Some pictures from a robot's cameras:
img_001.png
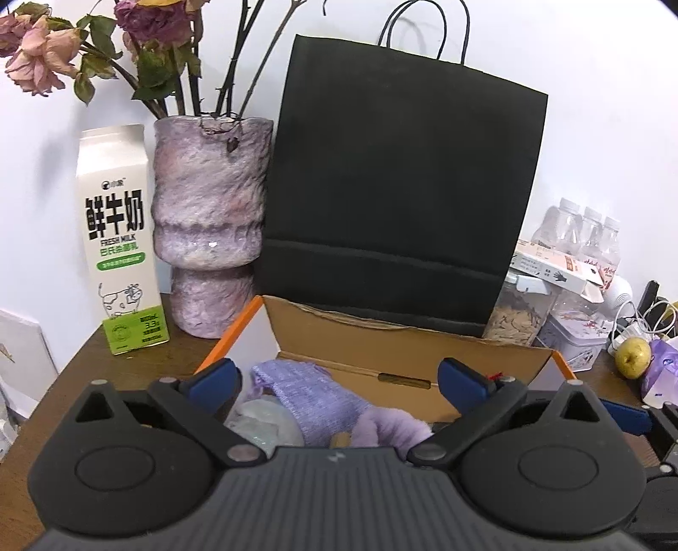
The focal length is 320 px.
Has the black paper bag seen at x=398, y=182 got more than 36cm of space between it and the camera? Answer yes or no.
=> no
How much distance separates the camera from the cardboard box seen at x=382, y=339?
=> 30.5cm
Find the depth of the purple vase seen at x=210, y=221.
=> 26.4cm
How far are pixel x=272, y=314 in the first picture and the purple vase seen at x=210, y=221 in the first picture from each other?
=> 11.0cm
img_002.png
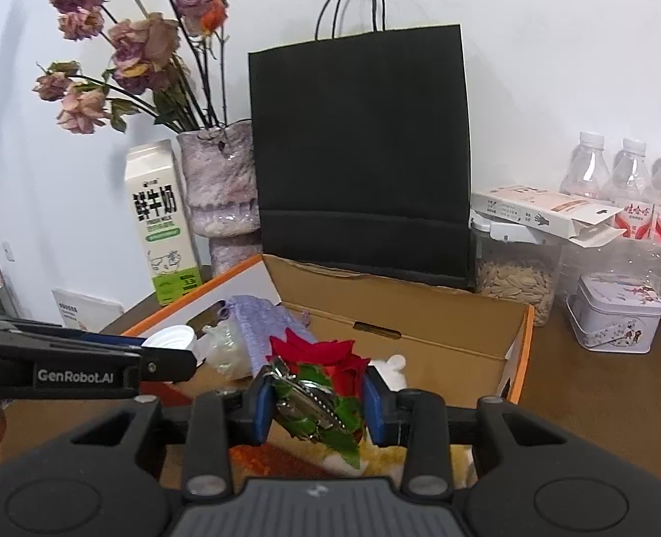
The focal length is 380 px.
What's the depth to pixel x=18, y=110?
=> 74.4cm
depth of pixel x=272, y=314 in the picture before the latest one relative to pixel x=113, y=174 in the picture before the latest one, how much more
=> 9.7cm
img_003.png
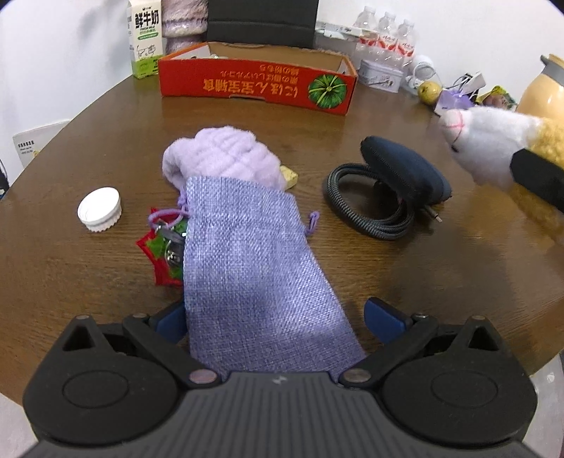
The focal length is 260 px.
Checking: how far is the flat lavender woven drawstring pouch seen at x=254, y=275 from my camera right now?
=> 14.7cm
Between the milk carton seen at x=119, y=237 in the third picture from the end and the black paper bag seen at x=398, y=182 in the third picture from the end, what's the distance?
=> 26.2cm
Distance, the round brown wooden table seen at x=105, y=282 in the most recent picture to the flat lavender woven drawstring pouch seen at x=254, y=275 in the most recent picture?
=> 11.0cm
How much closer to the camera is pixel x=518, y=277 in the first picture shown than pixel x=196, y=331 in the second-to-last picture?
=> 7.0cm
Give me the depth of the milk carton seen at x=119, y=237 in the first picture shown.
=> 23.9cm
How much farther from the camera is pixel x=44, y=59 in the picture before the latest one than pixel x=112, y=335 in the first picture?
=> 36.8cm
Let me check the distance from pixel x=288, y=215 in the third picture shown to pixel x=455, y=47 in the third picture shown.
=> 88.5cm
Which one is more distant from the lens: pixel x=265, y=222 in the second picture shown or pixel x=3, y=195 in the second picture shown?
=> pixel x=3, y=195 in the second picture shown
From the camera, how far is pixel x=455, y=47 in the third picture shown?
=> 53.4cm
